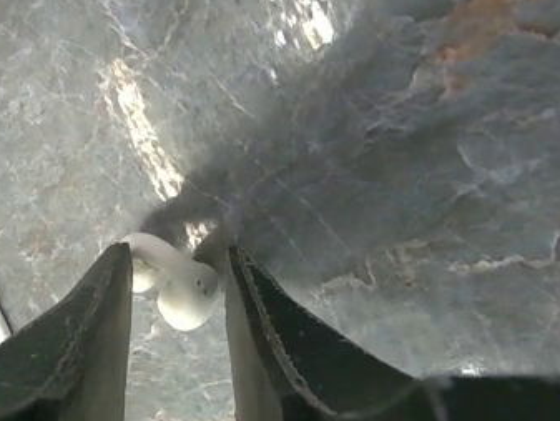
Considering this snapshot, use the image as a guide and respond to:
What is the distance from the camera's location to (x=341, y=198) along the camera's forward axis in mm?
135

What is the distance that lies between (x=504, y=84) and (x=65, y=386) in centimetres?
8.4

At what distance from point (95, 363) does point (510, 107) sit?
7.8 centimetres

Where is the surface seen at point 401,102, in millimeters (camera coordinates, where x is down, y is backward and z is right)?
(-20, -120, 21)

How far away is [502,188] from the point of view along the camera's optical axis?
0.121m

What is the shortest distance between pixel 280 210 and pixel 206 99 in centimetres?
2.9

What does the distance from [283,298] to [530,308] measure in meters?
0.051

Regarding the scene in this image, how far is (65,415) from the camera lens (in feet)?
0.210

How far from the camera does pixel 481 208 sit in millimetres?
125

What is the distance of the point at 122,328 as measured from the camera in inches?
4.78

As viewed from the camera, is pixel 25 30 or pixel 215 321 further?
pixel 215 321

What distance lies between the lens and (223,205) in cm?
14.7

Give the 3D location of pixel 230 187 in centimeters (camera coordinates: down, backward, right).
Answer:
(-0.5, -14.4, -1.1)

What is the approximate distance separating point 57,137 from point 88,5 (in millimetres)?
38

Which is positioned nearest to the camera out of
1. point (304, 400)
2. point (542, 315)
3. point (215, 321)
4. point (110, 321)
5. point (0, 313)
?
point (304, 400)

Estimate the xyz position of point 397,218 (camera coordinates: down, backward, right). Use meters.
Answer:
(0.001, -0.132, 0.023)

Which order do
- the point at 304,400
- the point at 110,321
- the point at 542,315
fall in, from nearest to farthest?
the point at 304,400
the point at 110,321
the point at 542,315

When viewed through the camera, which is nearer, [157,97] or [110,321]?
[110,321]

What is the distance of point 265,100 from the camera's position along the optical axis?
13.0 centimetres

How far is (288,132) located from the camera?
0.131 m

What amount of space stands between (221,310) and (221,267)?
0.014 meters

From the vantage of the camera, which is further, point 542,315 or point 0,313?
point 0,313

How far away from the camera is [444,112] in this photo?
0.387 ft
